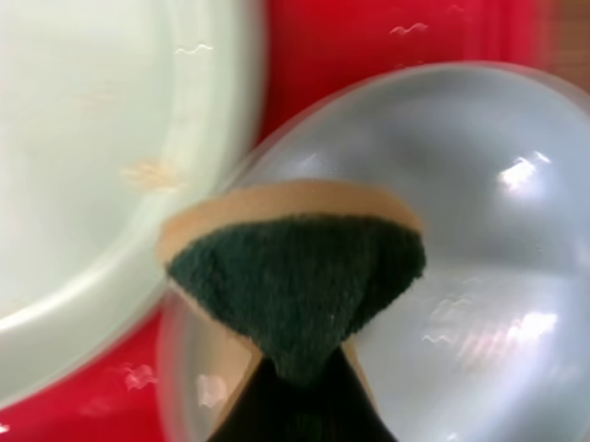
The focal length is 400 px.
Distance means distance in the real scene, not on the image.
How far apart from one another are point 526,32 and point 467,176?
0.069m

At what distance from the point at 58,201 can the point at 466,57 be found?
0.147 meters

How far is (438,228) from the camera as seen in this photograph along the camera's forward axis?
5.64 inches

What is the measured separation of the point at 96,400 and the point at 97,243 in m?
0.051

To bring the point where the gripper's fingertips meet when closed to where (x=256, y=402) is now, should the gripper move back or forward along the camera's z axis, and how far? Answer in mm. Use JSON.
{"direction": "back", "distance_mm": 29}

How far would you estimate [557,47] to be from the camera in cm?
16.3

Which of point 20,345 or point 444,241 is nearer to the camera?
point 20,345

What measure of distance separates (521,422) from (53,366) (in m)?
0.175

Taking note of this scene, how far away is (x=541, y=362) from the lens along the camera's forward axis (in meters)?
0.161

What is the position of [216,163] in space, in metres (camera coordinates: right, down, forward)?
(-0.024, -0.018, 0.123)

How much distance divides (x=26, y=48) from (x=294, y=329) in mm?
100

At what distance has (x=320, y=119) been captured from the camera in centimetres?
12.7

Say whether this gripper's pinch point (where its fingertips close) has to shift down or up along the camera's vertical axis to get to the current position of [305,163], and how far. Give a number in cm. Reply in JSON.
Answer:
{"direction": "up", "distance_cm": 5.1}

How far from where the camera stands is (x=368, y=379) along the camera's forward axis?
5.62 inches

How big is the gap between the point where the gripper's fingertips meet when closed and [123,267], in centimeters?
6.3

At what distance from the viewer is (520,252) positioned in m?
0.153

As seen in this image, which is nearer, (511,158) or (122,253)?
(122,253)

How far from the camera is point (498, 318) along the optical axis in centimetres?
15.5

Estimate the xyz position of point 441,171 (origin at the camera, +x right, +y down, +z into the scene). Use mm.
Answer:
(52, -17, 138)

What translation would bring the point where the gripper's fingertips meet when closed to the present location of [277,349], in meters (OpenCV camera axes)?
(-0.005, -0.010, -0.021)

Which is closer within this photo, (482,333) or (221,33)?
(221,33)

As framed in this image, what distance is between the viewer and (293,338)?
7.2 cm

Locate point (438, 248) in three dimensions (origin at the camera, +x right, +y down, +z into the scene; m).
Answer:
(0.053, 0.010, 0.145)

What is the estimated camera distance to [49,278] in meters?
0.117

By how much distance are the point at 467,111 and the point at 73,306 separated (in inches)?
5.49
